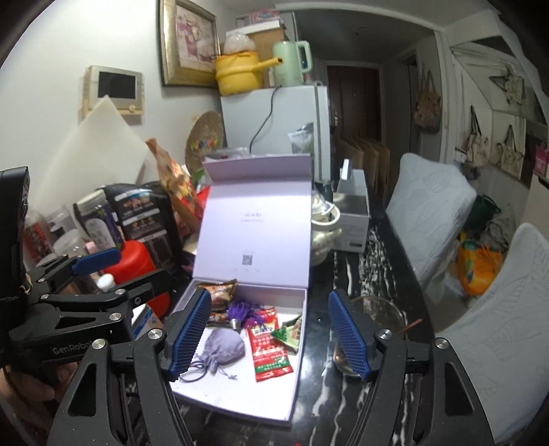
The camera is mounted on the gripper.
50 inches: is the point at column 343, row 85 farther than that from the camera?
Yes.
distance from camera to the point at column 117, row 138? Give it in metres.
0.421 metres.
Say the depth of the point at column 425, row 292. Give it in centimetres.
115.5 centimetres.
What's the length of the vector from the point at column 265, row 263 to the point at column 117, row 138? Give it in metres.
0.517 metres.
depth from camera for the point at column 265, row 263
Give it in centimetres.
37.3 centimetres.
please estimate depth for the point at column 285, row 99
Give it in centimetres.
80.9 centimetres.
